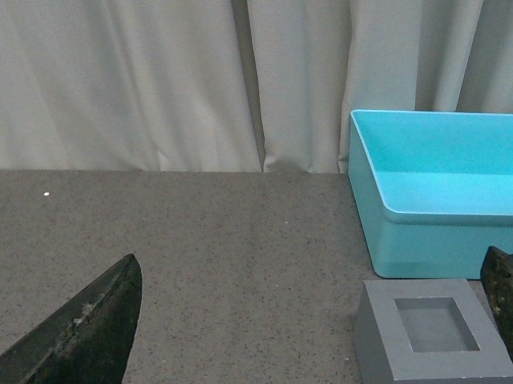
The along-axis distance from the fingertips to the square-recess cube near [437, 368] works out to 101 millimeters.
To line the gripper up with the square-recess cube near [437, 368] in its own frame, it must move 179 millimeters down.
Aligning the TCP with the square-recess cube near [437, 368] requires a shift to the right.
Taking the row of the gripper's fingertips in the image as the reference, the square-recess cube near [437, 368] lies below it.
